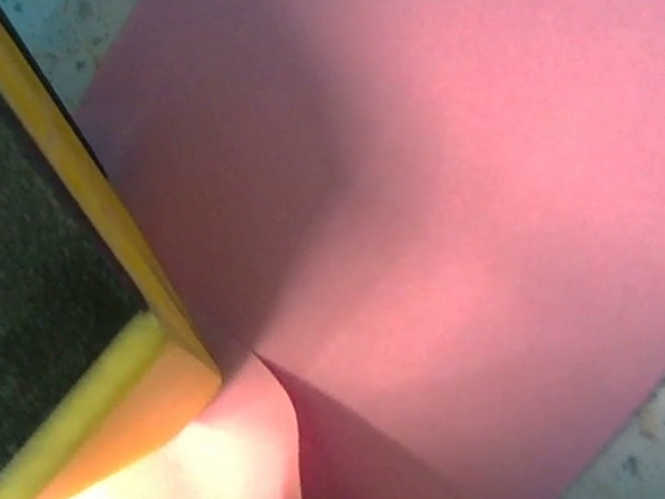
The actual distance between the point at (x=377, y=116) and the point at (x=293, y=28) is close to 2 cm.
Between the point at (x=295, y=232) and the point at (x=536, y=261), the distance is 3 cm.
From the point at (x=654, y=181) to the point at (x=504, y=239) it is 2 cm.
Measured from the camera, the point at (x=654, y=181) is 8 cm away.
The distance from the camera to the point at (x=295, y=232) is 9 cm.
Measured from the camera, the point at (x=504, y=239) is 9 cm away.
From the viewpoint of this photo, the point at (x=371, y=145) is 9 cm away.
